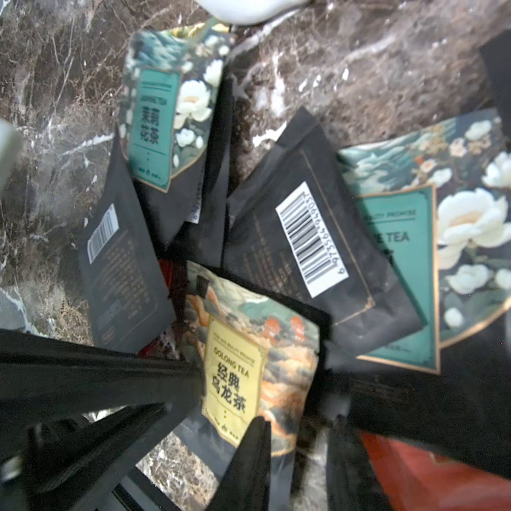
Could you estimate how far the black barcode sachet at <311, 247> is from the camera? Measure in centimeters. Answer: About 10.0 centimeters.
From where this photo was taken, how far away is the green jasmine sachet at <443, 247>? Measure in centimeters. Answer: The camera is 8.4 centimeters from the green jasmine sachet at <443, 247>.
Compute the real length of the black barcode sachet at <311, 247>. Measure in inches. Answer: Looks like 1.4 inches.
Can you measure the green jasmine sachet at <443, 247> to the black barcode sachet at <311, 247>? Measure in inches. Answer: I get 1.6 inches.
